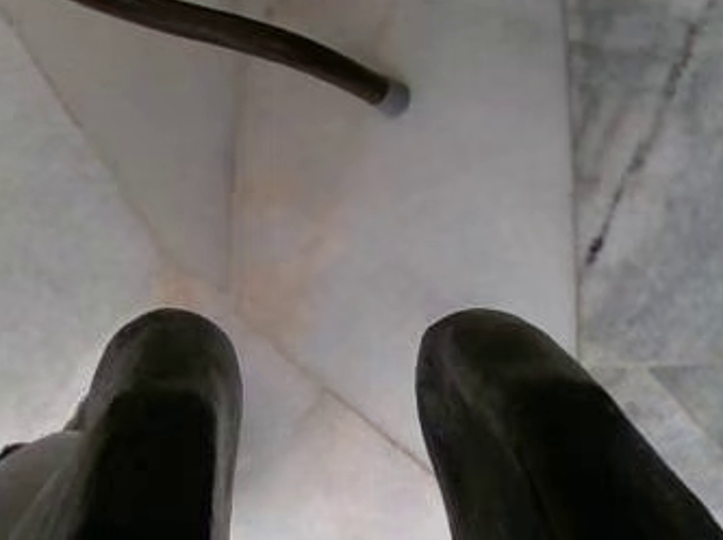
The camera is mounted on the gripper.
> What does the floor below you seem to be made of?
It seems to be made of marble or a similar polished stone.
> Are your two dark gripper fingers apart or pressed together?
Apart
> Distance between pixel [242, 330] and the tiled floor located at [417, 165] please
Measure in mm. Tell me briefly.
Taking depth into account, pixel [242, 330] and the tiled floor located at [417, 165] are 173 millimeters apart.
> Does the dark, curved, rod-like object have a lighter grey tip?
Yes, it does
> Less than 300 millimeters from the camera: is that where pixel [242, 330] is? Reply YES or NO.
NO
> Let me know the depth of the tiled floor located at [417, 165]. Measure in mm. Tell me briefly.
In camera coordinates, the tiled floor located at [417, 165] has a depth of 643 millimeters.
